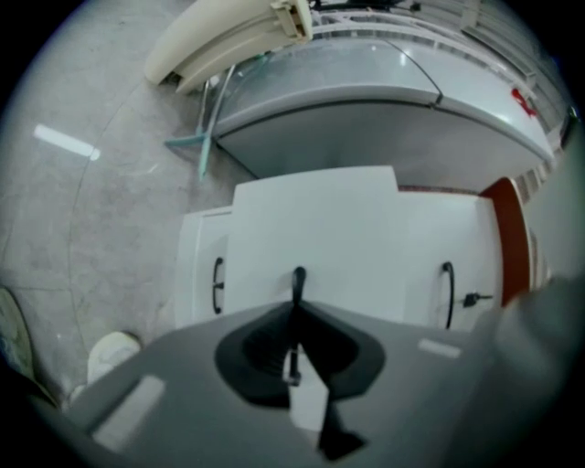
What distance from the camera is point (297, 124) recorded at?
1.059 feet

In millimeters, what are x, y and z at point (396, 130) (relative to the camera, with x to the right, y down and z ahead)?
(298, -299, 284)

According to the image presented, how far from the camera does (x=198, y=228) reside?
0.955ft

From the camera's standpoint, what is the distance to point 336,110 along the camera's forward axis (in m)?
0.265

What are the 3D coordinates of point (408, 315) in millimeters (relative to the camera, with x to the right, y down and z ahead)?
(149, 106, 131)

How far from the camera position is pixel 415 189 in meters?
0.621

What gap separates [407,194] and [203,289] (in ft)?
1.347

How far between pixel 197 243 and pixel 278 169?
44.0 cm

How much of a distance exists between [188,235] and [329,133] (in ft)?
1.581

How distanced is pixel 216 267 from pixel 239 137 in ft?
1.276

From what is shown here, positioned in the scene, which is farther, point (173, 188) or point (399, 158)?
point (399, 158)

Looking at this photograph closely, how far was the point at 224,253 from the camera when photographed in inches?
9.84

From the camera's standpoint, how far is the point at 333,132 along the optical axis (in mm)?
344

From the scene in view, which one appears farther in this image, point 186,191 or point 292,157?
point 292,157

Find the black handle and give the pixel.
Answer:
(299,278)

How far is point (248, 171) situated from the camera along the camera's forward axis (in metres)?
0.579

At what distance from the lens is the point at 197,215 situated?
11.83 inches

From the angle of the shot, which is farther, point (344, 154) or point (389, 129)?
point (344, 154)
